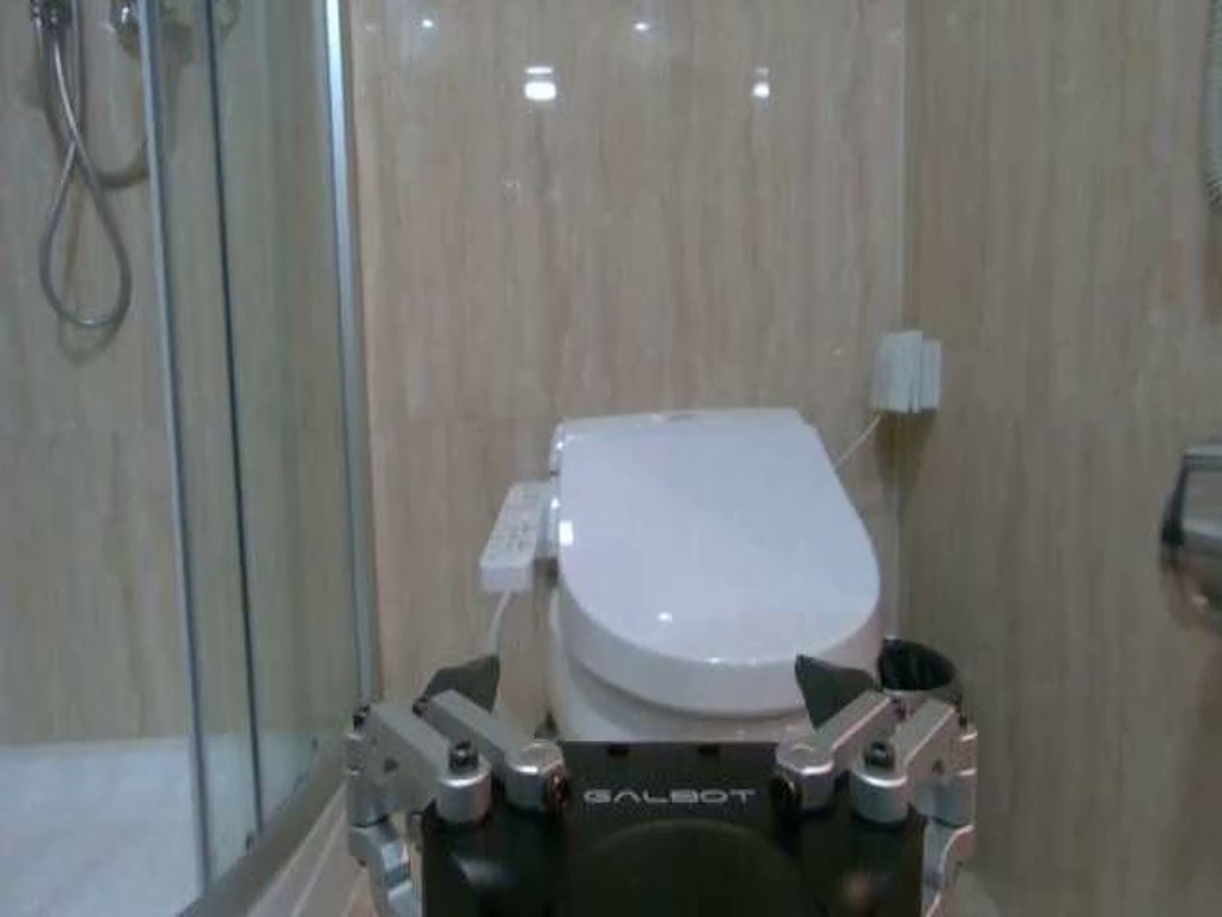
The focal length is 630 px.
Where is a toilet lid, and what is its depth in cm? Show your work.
Location: (718, 562)
Endpoints: (561, 570), (873, 557)
Span in pixels = √((873 - 561)² + (570 - 557)²) = 312 px
True span ≈ 35.1 cm
Distance from the camera = focal length × true span / span in pixels = 630 × 35.1 / 312 = 70.9 cm
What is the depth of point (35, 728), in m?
1.227
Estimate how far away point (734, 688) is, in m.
0.562
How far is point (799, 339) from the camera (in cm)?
128.7
